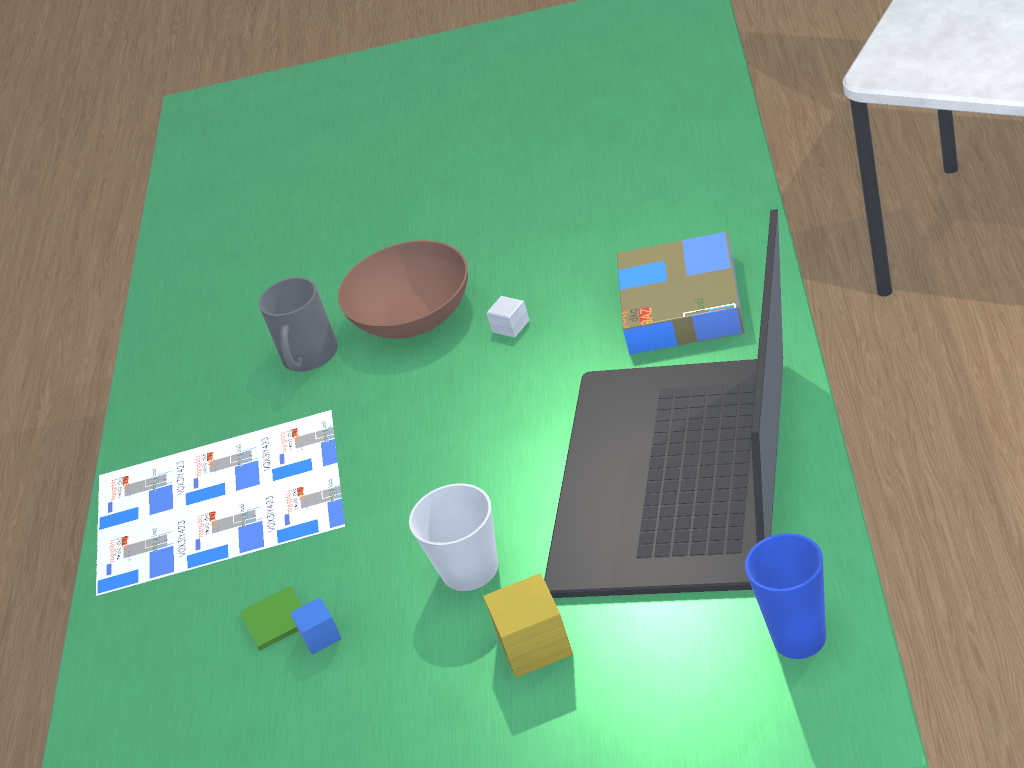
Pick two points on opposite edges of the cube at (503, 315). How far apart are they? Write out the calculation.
Real size ≈ 5.3 cm
Endpoints: (487, 312), (528, 321)
Apparent size = √((528 - 487)² + (321 - 312)²) = 42 px
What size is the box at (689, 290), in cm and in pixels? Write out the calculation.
Real size ≈ 13.9 cm
Endpoints: (621, 303), (736, 282)
Apparent size = √((736 - 621)² + (303 - 282)²) = 117 px
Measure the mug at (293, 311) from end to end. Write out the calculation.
Real size ≈ 11.9 cm
Endpoints: (281, 280), (315, 367)
Apparent size = √((315 - 281)² + (367 - 280)²) = 93 px
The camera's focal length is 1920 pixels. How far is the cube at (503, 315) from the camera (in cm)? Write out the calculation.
Distance from the camera = focal length × real size / apparent size = 1920 × 5.3 / 42 = 242.3 cm
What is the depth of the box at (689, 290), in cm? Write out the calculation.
Distance from the camera = focal length × real size / apparent size = 1920 × 13.9 / 117 = 228.1 cm
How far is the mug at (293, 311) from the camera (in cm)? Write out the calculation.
Distance from the camera = focal length × real size / apparent size = 1920 × 11.9 / 93 = 245.7 cm
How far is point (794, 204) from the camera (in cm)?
380.0
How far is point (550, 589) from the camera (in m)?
2.02
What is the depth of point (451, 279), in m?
2.46
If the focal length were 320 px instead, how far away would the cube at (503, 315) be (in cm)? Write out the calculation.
Distance from the camera = focal length × real size / apparent size = 320 × 5.3 / 42 = 40.4 cm
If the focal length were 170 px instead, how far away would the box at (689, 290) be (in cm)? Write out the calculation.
Distance from the camera = focal length × real size / apparent size = 170 × 13.9 / 117 = 20.2 cm
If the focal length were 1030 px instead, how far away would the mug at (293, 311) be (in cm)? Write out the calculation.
Distance from the camera = focal length × real size / apparent size = 1030 × 11.9 / 93 = 131.8 cm
